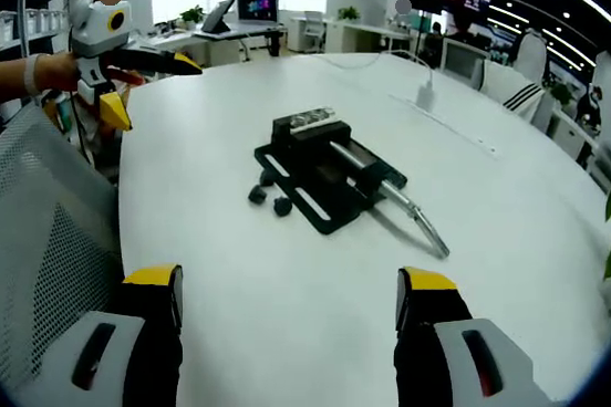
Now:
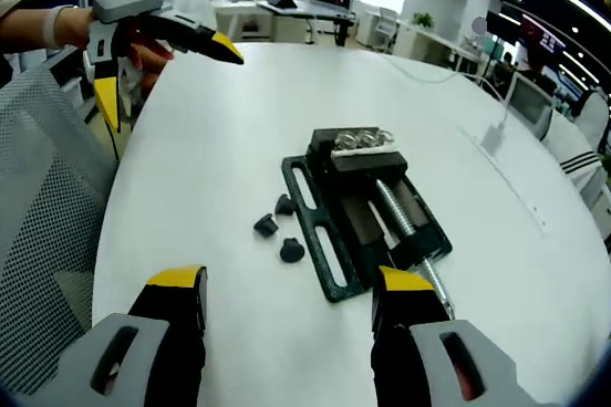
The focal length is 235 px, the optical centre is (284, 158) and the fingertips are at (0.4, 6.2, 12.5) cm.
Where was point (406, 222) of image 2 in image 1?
[360, 162]
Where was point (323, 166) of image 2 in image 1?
[286, 144]
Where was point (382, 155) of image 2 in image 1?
[329, 125]
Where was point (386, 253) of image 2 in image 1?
[353, 188]
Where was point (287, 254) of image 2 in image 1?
[279, 209]
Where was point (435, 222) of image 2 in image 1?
[384, 161]
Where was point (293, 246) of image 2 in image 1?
[283, 201]
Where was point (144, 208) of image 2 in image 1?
[154, 211]
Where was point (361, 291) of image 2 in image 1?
[343, 220]
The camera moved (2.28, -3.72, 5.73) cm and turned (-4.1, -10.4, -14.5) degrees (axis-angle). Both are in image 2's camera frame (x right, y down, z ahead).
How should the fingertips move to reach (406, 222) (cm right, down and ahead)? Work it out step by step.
Match in image 1: (360, 162)
Lens distortion: too large to triangulate
Depth ≈ 15.6 cm
Right of the camera ≈ 9.2 cm
Down from the camera ≈ 4.8 cm
Offset = (right, down, depth) − fingertips = (9.2, 4.8, 15.6) − (0.4, 6.2, 12.5) = (8.8, -1.4, 3.1) cm
Would the fingertips close on that exact spot? no
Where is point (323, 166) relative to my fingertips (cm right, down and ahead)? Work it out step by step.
Match in image 1: (286, 144)
Lens distortion: small
Without the rotation = (286, 144) rotated by (4.1, 10.4, 14.5) degrees = (335, 133)
Parallax in y = 133 − 166 = -33 px
Pixels from centre = 133 − 158 = -25 px
Depth = (focal length × move down − pixels from centre × move ahead) / parallax = (235 × (-3.72) − (-25) × 5.73) / (-33) = (-874.2 − (-143.25)) / (-33) = -730.95 / (-33) = 22.2 cm
Right of the camera = (x − centre x) × depth / focal length = (323 − 284) × 22.2 / 235 = 3.7 cm
Down from the camera = (y − centre y) × depth / focal length = (166 − 158) × 22.2 / 235 = 0.8 cm
Offset = (right, down, depth) − fingertips = (3.7, 0.8, 22.2) − (0.4, 6.2, 12.5) = (3.3, -5.4, 9.7) cm
Would the fingertips close on that exact spot? no
